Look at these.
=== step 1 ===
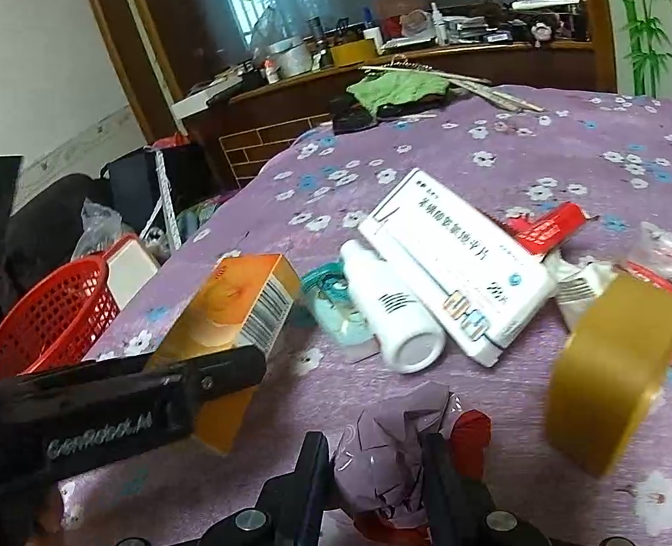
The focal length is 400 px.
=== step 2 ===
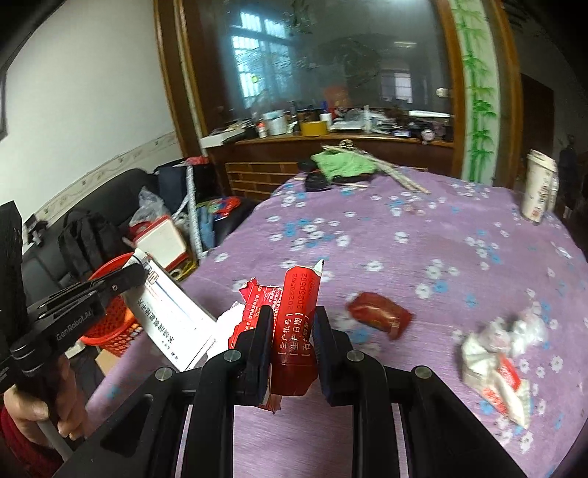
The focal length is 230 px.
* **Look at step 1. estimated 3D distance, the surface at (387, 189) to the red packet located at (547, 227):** 0.208m
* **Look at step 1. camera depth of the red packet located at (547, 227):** 0.193m
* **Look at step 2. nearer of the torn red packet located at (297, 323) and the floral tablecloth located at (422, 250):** The torn red packet
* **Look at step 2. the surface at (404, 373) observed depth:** 0.068m
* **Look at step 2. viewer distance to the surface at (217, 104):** 1.060m
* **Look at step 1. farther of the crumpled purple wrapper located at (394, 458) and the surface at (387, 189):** The surface at (387, 189)
